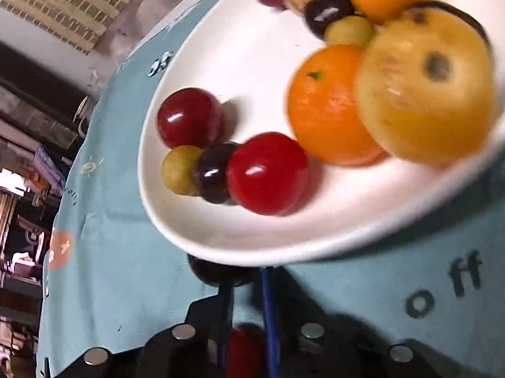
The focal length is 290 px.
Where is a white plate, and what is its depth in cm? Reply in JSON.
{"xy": [245, 51], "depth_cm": 20.6}
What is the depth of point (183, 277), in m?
0.169
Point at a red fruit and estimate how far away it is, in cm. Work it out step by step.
Location: (269, 170)
Opposite edges: (249, 210), (287, 136)
Size in pixels = sqrt((287 - 249)^2 + (210 - 136)^2) = 83 px
Actual size: about 3.3 cm
Distance from the camera = focal length * actual size / size in pixels = 290 * 3.3 / 83 = 11.5 cm
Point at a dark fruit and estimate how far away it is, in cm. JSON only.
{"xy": [331, 6], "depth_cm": 11.9}
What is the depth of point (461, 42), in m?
0.044
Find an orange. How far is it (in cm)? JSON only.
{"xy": [321, 106], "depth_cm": 9.0}
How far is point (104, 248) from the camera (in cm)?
27.4
